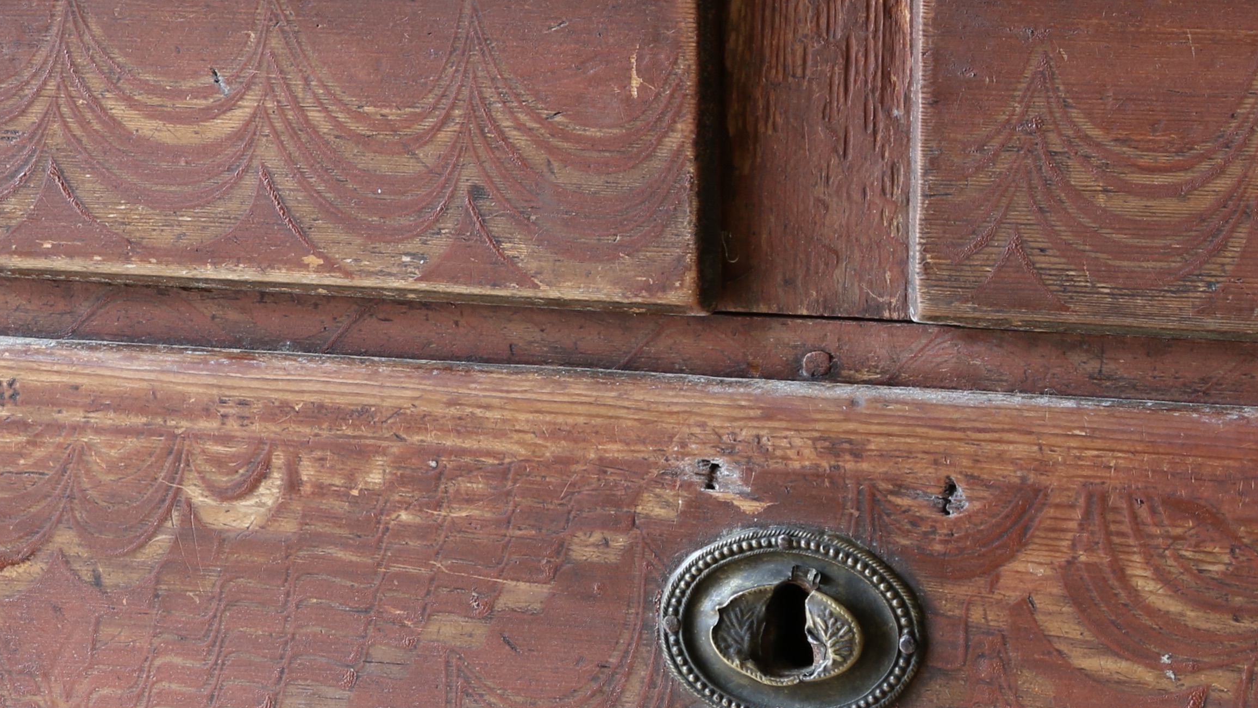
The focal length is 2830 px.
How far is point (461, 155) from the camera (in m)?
0.659
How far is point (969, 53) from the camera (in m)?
0.635
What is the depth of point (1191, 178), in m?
0.632
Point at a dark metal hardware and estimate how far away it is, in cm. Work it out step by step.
Position in the image: (791, 629)
Edges: (662, 608), (924, 649)
Size in pixels = sqrt((924 - 662)**2 + (649 - 608)**2) = 265 px
True size ~ 6.2 cm
Distance from the camera = focal length * true size / size in pixels = 2830 * 6.2 / 265 = 66.2 cm
